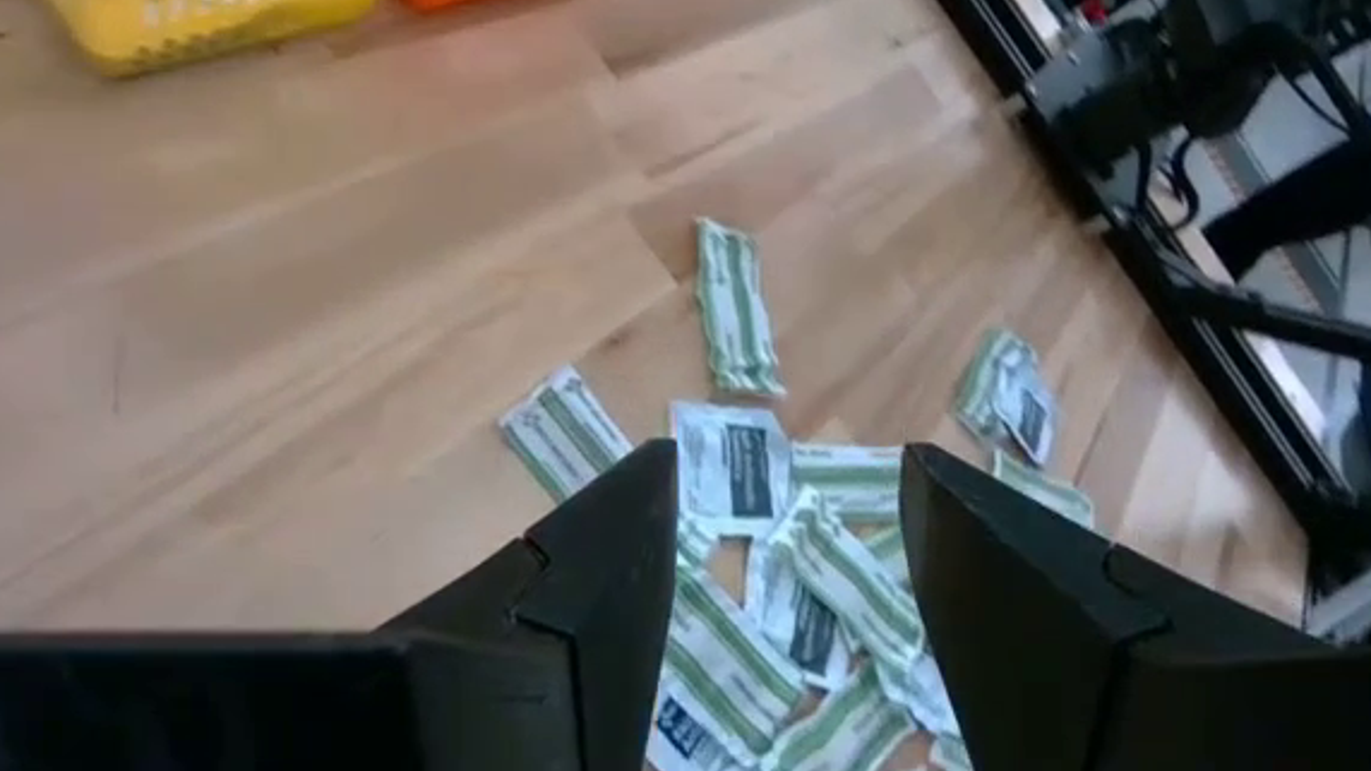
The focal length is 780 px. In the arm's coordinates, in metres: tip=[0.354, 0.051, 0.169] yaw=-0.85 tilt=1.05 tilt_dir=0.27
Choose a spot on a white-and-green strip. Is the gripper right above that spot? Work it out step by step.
White-and-green strip: pixel (728, 284)
Where the gripper would land: (411, 657)
Error right in the image ≈ 0.101 m
Error up in the image ≈ 0.166 m
Image right, in the arm's axes = (cos(yaw), sin(yaw)) = (cos(-0.85), sin(-0.85)) = (0.660, -0.751)
Image up, in the arm's axes = (-sin(yaw), cos(yaw)) = (0.751, 0.660)
Move = error right * image right + error up * image up = 0.101 * (0.660, -0.751) + 0.166 * (0.751, 0.660) = (0.191, 0.034) m
New position = tip + move = (0.354, 0.051) + (0.191, 0.034) = (0.545, 0.085) m
Length of the move = sqrt(0.191^2 + 0.034^2) = 0.194 m
Lined up (within 0.02 m)? 0.194 >= 0.02, so no
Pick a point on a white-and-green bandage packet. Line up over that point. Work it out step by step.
White-and-green bandage packet: pixel (567, 443)
Where the gripper would land: (411, 657)
Error right in the image ≈ 0.038 m
Error up in the image ≈ 0.076 m
Image right, in the arm's axes = (cos(yaw), sin(yaw)) = (cos(-0.85), sin(-0.85)) = (0.660, -0.751)
Image up, in the arm's axes = (-sin(yaw), cos(yaw)) = (0.751, 0.660)
Move = error right * image right + error up * image up = 0.038 * (0.660, -0.751) + 0.076 * (0.751, 0.660) = (0.082, 0.022) m
New position = tip + move = (0.354, 0.051) + (0.082, 0.022) = (0.436, 0.073) m
Length of the move = sqrt(0.082^2 + 0.022^2) = 0.085 m
Lined up before moving (within 0.02 m)? 0.085 >= 0.02, so no
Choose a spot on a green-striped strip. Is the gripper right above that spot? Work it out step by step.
Green-striped strip: pixel (723, 623)
Where the gripper would land: (411, 657)
Error right in the image ≈ 0.106 m
Error up in the image ≈ 0.022 m
Image right, in the arm's axes = (cos(yaw), sin(yaw)) = (cos(-0.85), sin(-0.85)) = (0.660, -0.751)
Image up, in the arm's axes = (-sin(yaw), cos(yaw)) = (0.751, 0.660)
Move = error right * image right + error up * image up = 0.106 * (0.660, -0.751) + 0.022 * (0.751, 0.660) = (0.086, -0.065) m
New position = tip + move = (0.354, 0.051) + (0.086, -0.065) = (0.440, -0.014) m
Length of the move = sqrt(0.086^2 + (-0.065)^2) = 0.108 m
Lined up (within 0.02 m)? 0.108 >= 0.02, so no
